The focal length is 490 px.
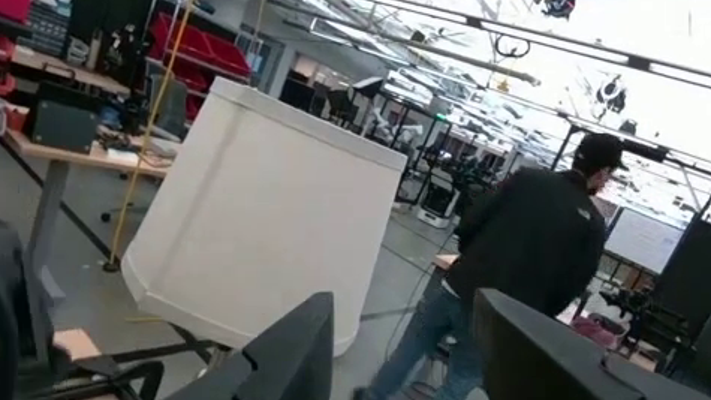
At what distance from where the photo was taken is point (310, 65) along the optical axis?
5576mm

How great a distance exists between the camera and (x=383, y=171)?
437 mm

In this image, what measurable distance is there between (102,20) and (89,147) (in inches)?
132.56

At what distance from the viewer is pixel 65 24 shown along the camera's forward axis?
185.43 inches

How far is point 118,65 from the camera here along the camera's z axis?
15.761 ft

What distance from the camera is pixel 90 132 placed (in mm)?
2239

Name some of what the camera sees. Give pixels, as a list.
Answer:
- person (532, 267)

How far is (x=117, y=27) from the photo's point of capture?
197.45 inches

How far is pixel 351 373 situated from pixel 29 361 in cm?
276.1

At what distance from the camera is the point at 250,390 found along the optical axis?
0.197ft

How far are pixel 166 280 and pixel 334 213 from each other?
15.4 cm

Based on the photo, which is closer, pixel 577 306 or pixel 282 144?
pixel 282 144

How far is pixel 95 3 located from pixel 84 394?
514.4cm

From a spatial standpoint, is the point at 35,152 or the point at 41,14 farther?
the point at 41,14

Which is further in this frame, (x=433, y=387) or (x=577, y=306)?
(x=433, y=387)

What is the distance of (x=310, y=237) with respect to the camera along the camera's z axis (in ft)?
1.368

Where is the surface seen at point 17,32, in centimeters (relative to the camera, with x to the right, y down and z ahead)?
(-134.2, -66.4, 192.9)

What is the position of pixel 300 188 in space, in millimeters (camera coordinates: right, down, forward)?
(-47, -10, 410)
